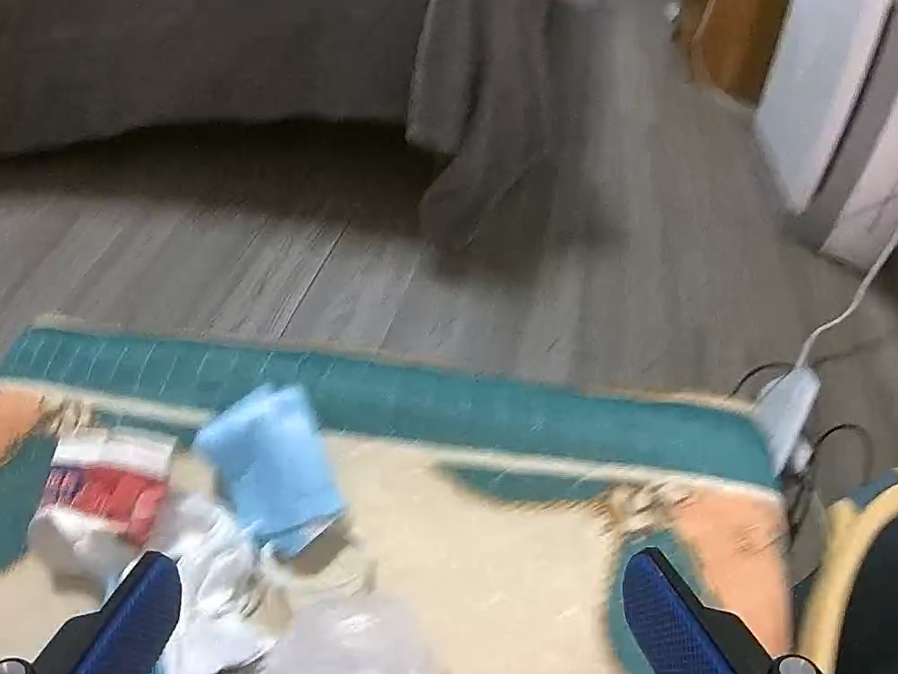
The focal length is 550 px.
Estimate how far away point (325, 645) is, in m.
0.192
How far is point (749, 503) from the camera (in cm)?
25.2
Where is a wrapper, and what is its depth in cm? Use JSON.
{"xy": [105, 489], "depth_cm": 24.1}
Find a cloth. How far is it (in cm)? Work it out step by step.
Location: (275, 462)
Endpoints: (239, 400), (313, 539)
Size in pixels = √((313 − 239)² + (539 − 400)²) = 157 px
True size ≈ 7.3 cm
Depth = focal length × true size / size in pixels = 550 × 7.3 / 157 = 25.6 cm
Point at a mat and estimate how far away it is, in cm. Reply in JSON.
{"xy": [498, 538], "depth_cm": 25.3}
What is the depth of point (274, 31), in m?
0.565
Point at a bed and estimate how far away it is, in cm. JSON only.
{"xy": [194, 1], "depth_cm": 55.0}
